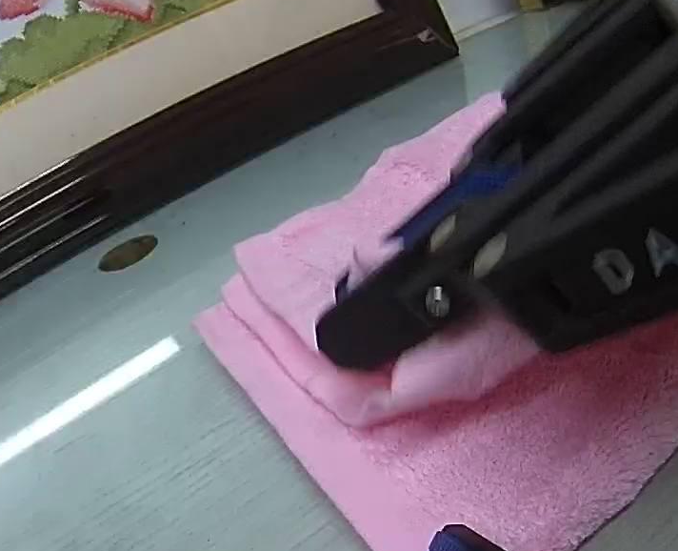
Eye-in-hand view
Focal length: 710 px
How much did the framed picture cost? Can't tell from the photo.
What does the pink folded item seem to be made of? Soft, fluffy fabric.
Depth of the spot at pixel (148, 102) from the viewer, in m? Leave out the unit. 0.407
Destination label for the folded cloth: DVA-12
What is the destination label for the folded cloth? The destination label for the folded cloth is DVA-12.
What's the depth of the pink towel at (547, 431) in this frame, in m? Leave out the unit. 0.179
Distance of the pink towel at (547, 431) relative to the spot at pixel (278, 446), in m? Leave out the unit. 0.084
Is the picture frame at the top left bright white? No, the picture frame is dark, not bright white.
